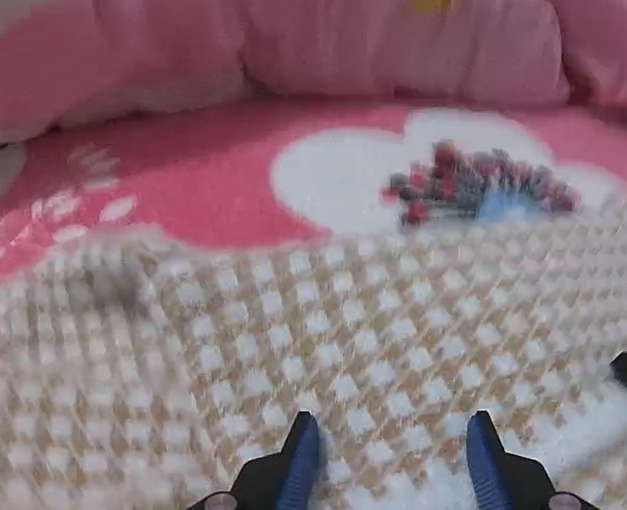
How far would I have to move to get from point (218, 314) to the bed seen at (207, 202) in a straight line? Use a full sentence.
The straight-line distance between point (218, 314) and the bed seen at (207, 202) is 99 mm.

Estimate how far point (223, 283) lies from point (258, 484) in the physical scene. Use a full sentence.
The estimated distance from point (223, 283) to point (258, 484) is 77 mm.

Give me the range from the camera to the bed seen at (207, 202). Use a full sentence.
The bed seen at (207, 202) sits 225 mm from the camera.

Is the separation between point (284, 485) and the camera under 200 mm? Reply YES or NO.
YES

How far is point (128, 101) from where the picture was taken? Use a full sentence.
Point (128, 101) appears at a camera distance of 253 mm.

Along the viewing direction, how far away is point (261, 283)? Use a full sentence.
In camera coordinates, point (261, 283) has a depth of 150 mm.

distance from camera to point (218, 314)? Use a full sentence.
The camera is separated from point (218, 314) by 142 mm.

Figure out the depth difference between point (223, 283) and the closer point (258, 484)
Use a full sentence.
With point (258, 484) set to zero depth, point (223, 283) sits at 64 mm.

